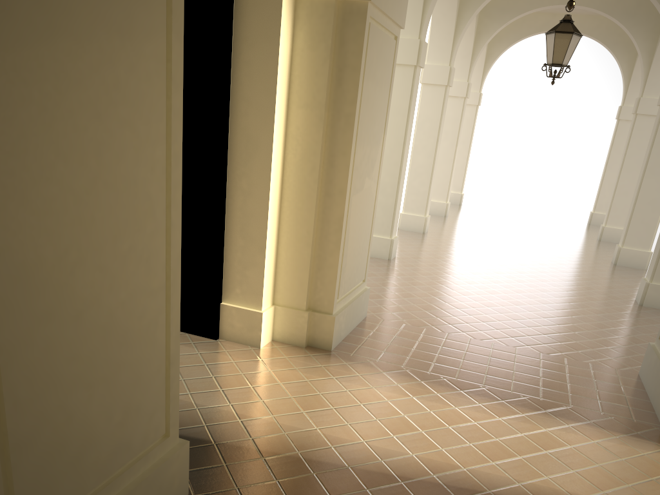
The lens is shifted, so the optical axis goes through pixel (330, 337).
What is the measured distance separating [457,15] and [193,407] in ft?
39.9

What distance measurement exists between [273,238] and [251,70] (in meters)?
1.67

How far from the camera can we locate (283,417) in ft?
16.4

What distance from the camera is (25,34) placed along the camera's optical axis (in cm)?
201

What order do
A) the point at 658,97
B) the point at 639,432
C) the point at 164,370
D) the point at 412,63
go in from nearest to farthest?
the point at 164,370 < the point at 639,432 < the point at 412,63 < the point at 658,97

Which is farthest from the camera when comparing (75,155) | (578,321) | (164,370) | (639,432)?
(578,321)

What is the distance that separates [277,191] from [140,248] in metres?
3.34

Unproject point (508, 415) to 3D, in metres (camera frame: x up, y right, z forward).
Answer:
(-0.76, 1.75, 5.51)

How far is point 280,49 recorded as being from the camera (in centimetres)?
538

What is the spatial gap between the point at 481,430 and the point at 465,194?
22.3 meters

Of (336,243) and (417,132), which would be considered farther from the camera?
(417,132)

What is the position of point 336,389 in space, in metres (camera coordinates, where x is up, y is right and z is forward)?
(-0.52, 0.07, 5.64)

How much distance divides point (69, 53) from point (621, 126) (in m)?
21.0

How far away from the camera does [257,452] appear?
4439 mm

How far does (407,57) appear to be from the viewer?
33.2ft

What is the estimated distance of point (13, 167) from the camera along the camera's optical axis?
208 cm

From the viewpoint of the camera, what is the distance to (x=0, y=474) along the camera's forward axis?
2334 millimetres

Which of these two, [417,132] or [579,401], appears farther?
[417,132]

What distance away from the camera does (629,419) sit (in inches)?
224

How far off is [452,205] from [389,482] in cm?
1846

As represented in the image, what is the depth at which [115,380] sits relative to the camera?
2.93 metres

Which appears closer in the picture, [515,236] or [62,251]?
[62,251]

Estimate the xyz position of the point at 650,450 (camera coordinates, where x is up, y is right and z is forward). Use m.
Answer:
(-1.03, 2.92, 5.16)
